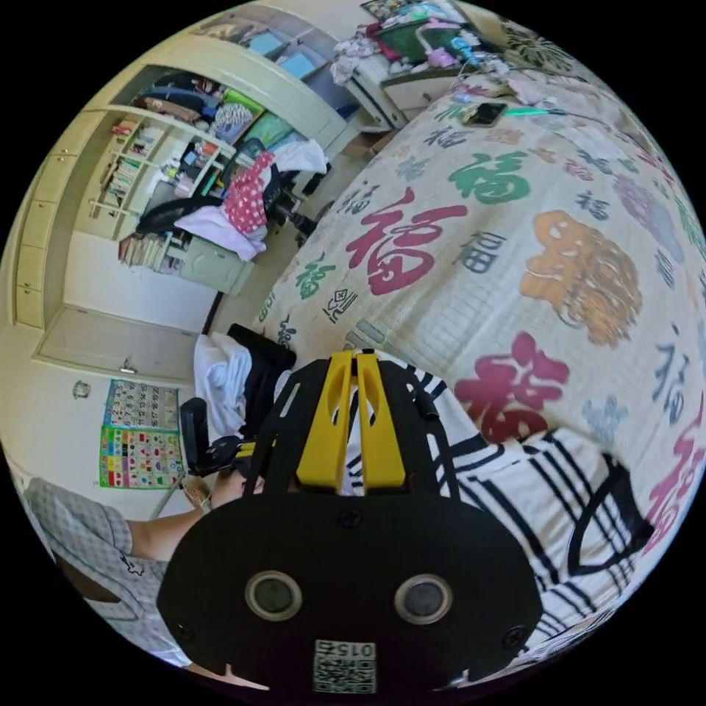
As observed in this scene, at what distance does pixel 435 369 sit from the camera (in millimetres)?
223

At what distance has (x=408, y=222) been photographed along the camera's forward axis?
288 millimetres

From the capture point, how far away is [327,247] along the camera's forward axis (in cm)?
40.3

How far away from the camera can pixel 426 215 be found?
0.270 m

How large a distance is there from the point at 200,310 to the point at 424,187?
9.331 feet

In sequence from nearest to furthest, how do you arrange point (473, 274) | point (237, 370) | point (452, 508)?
point (452, 508), point (473, 274), point (237, 370)

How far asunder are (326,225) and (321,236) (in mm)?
33

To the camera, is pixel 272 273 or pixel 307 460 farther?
pixel 272 273

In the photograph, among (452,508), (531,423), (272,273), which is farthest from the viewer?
(272,273)

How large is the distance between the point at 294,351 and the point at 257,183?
0.655 m

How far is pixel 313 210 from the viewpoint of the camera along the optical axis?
135.8 cm

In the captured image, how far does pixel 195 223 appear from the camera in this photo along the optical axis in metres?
0.550

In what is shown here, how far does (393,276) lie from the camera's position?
0.286 m

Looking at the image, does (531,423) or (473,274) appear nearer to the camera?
(531,423)

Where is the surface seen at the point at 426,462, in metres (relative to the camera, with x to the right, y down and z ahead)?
(0.025, 0.035, 0.062)

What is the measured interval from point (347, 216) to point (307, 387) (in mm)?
435

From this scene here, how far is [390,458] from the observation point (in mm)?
65

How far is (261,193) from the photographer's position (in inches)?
21.33

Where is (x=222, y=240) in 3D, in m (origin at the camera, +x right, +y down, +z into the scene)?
(-0.497, -0.444, 0.616)

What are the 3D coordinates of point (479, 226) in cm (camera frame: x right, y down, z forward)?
(16.7, -17.4, 21.1)

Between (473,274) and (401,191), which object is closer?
(473,274)

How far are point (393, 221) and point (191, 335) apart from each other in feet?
9.951

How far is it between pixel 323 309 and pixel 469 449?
0.308 m
